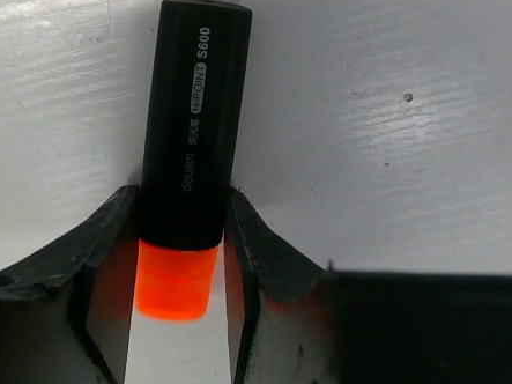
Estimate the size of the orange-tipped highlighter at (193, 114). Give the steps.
True size: about 9.5 cm
Edge pixels: (168, 319), (208, 0)
Size in pixels = sqrt((208 - 168)^2 + (319 - 0)^2) = 321 px
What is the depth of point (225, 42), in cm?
11.9
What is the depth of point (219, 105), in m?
0.124
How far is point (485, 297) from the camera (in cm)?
3.3
